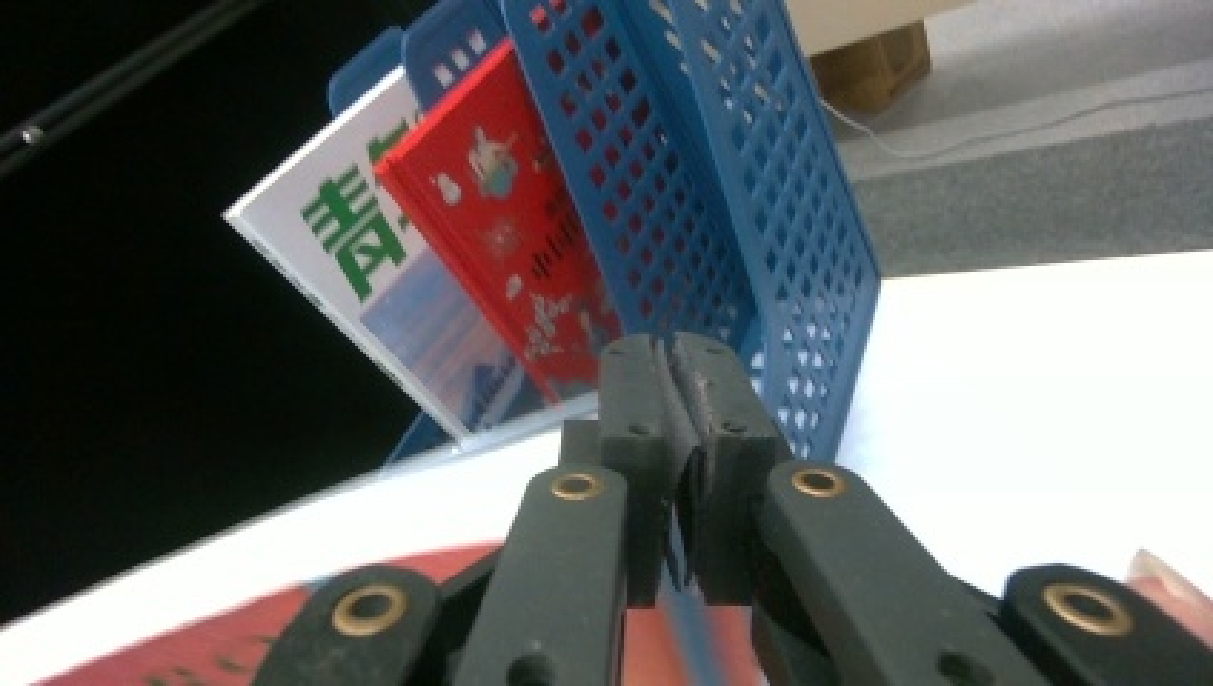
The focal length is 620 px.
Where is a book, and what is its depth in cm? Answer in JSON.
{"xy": [470, 175], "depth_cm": 28.2}
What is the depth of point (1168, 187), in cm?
111.2
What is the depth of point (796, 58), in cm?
31.5
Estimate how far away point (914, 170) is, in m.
1.500
